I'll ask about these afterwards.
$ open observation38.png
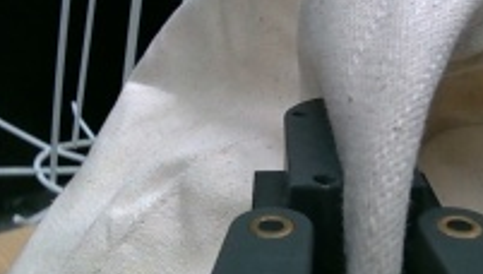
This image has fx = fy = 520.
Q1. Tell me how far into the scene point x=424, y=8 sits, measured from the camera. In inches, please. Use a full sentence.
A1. Point x=424, y=8 has a depth from the camera of 3.3 inches.

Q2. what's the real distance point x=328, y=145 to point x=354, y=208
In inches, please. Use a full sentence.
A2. Between point x=328, y=145 and point x=354, y=208, the distance is 0.6 inches.

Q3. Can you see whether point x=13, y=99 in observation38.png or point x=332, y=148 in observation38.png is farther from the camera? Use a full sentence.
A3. Checking point x=13, y=99 in observation38.png against point x=332, y=148 in observation38.png, the farther from the camera turns out to be point x=13, y=99 in observation38.png.

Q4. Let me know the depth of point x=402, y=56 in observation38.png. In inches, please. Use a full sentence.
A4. The distance from the camera to point x=402, y=56 in observation38.png comes out to 3.2 inches.

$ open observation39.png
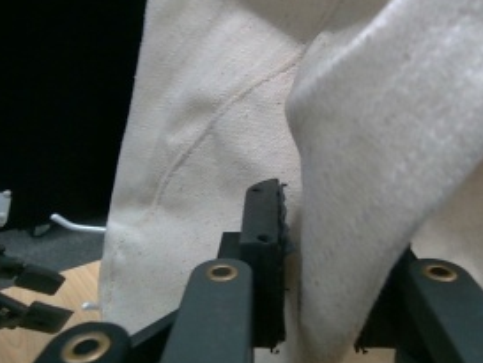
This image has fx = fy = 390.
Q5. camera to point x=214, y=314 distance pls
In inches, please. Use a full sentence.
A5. Along the camera's viewing axis, point x=214, y=314 is 2.4 inches out.

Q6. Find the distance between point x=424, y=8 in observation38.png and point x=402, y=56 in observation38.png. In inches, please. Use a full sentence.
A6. A string stretched from point x=424, y=8 in observation38.png to point x=402, y=56 in observation38.png would measure 0.4 inches.

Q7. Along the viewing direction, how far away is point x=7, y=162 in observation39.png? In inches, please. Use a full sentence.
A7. The camera is separated from point x=7, y=162 in observation39.png by 45.2 inches.

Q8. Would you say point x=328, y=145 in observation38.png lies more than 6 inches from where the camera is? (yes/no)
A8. no

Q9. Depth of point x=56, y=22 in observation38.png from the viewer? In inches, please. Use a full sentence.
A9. Point x=56, y=22 in observation38.png lies at roughly 53.2 inches from the camera.

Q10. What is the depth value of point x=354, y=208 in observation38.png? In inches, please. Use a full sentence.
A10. Seen from the camera, point x=354, y=208 in observation38.png lies at a depth of 3.1 inches.

